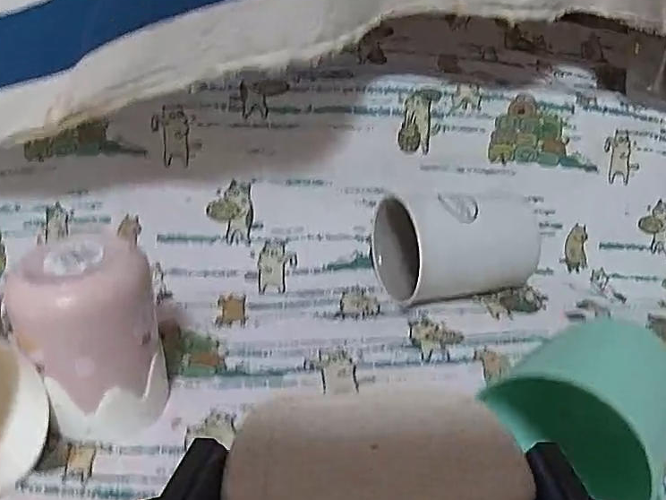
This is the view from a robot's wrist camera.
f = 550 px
Is pulling the white cup at pixel (455, 250) to the left in the photo a way to move it away from the pink cup at pixel (92, 335)?

no

Does a leftward nudge carry the white cup at pixel (455, 250) toward the centre or away from the centre of the image?

toward the centre

If a loop walks image rows from top to bottom, which of the pink cup at pixel (92, 335) or the white cup at pixel (455, 250) does it hit first?

the white cup

